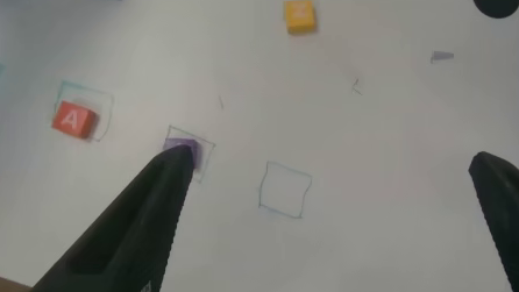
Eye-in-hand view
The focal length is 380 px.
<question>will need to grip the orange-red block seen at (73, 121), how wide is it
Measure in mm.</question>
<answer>34</answer>
